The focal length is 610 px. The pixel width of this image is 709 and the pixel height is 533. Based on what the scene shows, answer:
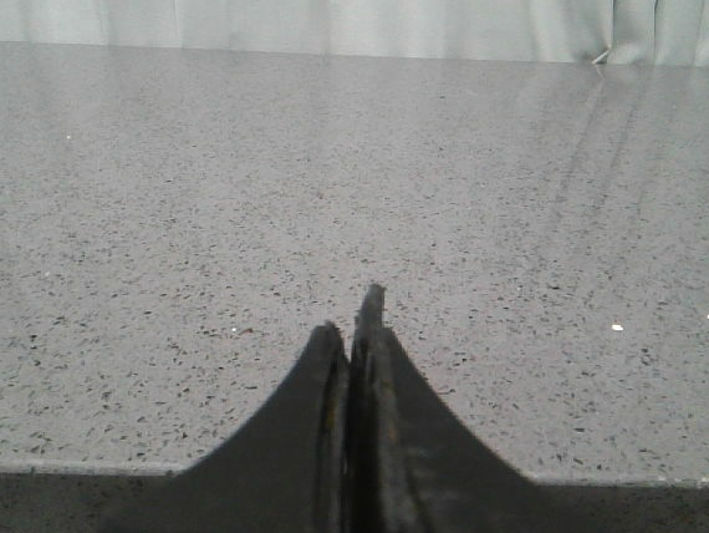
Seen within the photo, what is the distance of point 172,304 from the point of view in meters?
0.267

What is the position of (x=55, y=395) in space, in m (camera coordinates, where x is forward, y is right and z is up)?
(0.217, -0.104, -0.044)

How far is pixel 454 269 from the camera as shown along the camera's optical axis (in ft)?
0.980

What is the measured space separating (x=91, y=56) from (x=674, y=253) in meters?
0.637

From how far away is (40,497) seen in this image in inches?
7.63

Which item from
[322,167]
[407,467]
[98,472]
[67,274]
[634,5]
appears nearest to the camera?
[407,467]

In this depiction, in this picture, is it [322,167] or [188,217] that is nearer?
[188,217]

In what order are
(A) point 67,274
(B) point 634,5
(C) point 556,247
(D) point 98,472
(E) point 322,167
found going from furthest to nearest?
(B) point 634,5 > (E) point 322,167 > (C) point 556,247 > (A) point 67,274 > (D) point 98,472

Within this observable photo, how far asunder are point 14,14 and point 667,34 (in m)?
0.791

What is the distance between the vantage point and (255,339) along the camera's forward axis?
24.7 cm

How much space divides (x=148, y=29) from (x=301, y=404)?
0.755 meters

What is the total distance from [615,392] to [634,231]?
0.484 ft

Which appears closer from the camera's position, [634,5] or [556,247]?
[556,247]

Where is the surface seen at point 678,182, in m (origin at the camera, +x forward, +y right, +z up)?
(0.408, 0.217, 0.056)

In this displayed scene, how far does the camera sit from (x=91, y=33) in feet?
2.421

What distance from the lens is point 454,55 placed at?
2.451 feet

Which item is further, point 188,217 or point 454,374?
point 188,217

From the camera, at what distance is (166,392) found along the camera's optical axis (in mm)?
220

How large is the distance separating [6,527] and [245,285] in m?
0.125

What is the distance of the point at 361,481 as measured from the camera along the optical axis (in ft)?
0.302

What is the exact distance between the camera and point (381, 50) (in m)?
0.746

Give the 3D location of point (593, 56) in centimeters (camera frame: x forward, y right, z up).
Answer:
(74.5, 29.7, 26.0)
